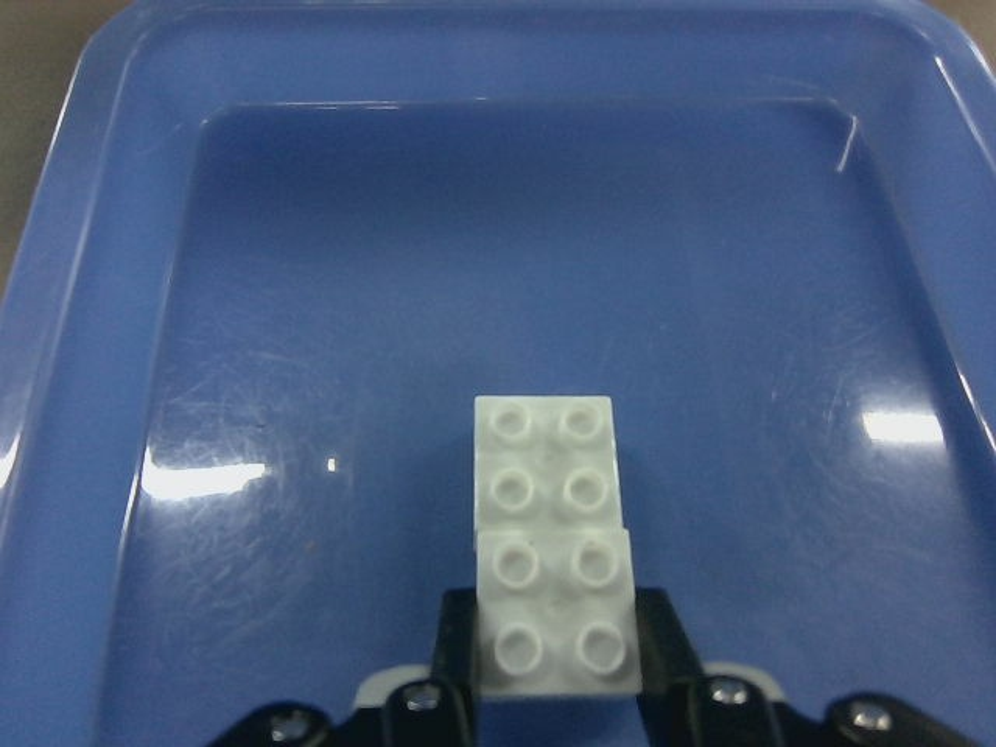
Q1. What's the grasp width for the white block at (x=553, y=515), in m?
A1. about 0.032 meters

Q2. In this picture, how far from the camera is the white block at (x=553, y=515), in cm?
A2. about 15.4 centimeters

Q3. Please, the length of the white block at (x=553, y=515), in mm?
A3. about 63 millimeters

